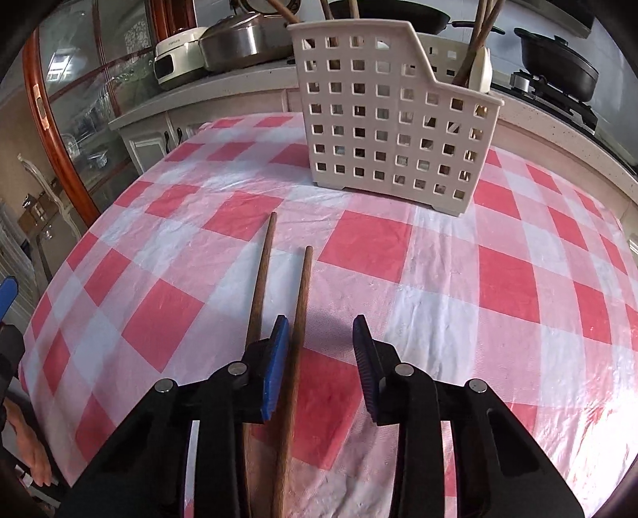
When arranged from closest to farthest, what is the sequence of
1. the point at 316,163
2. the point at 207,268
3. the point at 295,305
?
the point at 295,305
the point at 207,268
the point at 316,163

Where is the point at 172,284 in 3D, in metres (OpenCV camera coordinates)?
(-0.112, 0.016, 0.162)

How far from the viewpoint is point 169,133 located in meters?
0.532

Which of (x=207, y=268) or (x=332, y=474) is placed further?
(x=207, y=268)

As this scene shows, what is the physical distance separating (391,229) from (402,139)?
2.72 inches

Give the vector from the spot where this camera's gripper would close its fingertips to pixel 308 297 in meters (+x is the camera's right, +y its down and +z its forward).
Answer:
(-0.008, -0.016, 0.019)

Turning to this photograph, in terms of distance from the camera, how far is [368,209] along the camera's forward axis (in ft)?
0.643

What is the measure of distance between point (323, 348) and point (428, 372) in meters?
0.059

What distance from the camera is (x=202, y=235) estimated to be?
19.3cm

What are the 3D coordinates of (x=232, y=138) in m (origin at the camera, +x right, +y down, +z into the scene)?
(-0.140, -0.199, 0.337)

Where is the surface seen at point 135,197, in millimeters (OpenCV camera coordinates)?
(-258, -92, 264)

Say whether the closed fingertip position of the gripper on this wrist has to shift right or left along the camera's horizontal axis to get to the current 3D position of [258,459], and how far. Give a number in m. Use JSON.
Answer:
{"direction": "left", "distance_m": 0.031}

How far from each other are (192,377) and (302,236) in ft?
0.403

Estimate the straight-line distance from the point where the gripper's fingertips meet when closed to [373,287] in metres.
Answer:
0.043

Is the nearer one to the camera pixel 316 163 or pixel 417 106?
pixel 417 106

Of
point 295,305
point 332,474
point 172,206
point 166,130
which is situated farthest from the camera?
point 166,130

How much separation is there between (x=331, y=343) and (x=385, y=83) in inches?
6.53

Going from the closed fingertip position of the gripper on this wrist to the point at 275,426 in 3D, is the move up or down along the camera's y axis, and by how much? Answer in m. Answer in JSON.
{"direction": "down", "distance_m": 0.045}

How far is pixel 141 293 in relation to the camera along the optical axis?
0.524 ft

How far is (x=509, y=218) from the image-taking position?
0.182 m

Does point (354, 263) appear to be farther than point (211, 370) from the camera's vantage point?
Yes

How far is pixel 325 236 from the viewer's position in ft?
0.588

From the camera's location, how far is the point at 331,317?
13.9 centimetres

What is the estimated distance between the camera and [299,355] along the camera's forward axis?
0.411ft

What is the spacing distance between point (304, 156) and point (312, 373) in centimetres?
23.3

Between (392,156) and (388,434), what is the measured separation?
0.181 m

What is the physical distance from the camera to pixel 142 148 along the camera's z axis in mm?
624
